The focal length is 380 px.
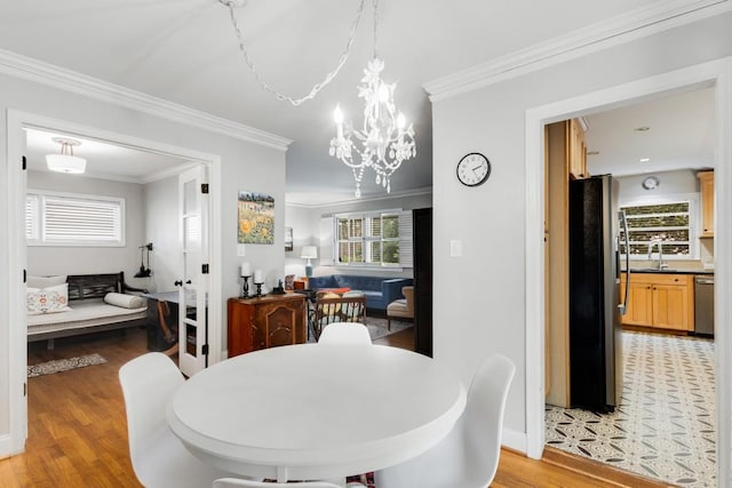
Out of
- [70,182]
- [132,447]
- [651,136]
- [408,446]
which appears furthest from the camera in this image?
[70,182]

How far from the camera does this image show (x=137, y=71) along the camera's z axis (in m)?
2.54

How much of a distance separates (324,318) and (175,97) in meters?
3.03

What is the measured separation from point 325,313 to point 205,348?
5.37 feet

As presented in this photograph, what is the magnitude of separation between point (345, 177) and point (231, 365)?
4.70m

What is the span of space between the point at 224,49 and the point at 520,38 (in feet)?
5.71

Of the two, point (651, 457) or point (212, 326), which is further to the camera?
point (212, 326)

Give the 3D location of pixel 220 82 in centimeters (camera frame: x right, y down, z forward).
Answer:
(-105, -116, 272)

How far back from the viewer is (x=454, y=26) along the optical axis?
2.02m

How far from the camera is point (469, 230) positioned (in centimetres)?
257

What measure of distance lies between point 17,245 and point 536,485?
3.39m

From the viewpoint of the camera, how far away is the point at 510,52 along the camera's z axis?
7.48 feet

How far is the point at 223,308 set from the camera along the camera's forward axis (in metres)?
3.54

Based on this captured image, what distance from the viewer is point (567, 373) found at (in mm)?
2930

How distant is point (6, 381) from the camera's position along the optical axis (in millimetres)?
2338

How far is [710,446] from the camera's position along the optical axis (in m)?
2.38

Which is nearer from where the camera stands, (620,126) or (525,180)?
(525,180)

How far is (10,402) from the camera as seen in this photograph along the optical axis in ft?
7.70

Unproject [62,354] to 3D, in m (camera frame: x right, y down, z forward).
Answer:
(-3.64, 1.33, 4.51)

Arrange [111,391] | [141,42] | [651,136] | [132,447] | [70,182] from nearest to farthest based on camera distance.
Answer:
[132,447] → [141,42] → [111,391] → [651,136] → [70,182]

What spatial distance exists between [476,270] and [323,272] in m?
6.78

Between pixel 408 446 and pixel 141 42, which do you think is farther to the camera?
pixel 141 42

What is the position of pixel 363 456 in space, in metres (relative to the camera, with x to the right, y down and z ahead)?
(-0.01, 0.55, 0.97)
